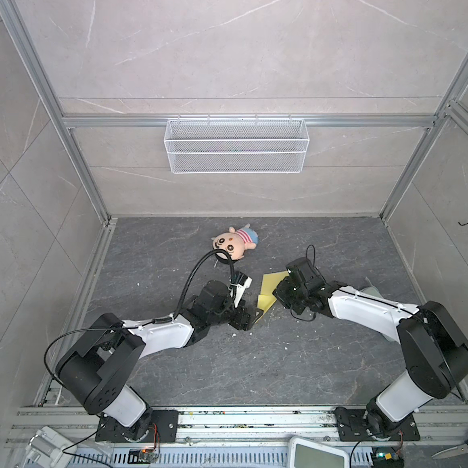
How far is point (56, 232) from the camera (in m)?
0.941
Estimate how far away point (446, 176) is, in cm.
95.6
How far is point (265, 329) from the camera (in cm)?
91.8
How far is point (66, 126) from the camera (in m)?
0.938
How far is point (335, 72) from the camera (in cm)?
84.4
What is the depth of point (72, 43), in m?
0.791
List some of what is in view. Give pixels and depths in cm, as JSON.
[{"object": "white wire mesh basket", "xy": [264, 150], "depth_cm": 95.9}, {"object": "small red-wired circuit board", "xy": [142, 455], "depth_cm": 71.2}]
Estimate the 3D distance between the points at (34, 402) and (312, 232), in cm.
106.7
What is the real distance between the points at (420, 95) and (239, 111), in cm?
56.0
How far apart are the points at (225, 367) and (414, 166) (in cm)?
95.1
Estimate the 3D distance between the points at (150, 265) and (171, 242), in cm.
12.9
